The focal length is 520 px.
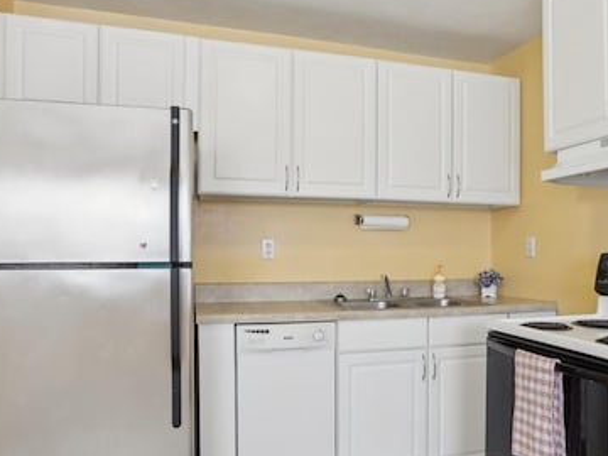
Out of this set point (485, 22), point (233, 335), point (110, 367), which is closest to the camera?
point (110, 367)

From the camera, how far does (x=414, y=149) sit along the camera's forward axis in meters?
2.83

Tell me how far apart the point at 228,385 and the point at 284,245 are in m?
0.95

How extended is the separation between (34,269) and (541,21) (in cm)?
260

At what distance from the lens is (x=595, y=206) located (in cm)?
237

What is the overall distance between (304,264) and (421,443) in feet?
3.78

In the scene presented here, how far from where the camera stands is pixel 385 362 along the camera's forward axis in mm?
2416

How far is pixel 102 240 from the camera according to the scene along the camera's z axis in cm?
184

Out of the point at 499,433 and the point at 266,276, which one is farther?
the point at 266,276

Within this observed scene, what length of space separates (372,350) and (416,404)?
0.36 m

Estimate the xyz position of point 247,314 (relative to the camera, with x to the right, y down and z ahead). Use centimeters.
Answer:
(-24, 38, 226)

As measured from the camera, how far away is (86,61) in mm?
2506

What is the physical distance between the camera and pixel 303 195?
2.69m

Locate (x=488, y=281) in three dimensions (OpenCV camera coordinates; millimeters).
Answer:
(1104, 319, 2970)

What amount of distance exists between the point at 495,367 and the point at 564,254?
99 centimetres

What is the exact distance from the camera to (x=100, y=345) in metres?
1.81

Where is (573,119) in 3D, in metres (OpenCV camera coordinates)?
(1.10, -0.44, 2.03)

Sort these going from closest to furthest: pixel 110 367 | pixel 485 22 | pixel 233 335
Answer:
pixel 110 367, pixel 233 335, pixel 485 22

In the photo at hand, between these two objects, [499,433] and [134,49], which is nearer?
[499,433]

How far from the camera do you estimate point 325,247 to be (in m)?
3.02

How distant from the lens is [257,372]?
2274 mm

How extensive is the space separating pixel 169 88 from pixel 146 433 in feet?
5.13
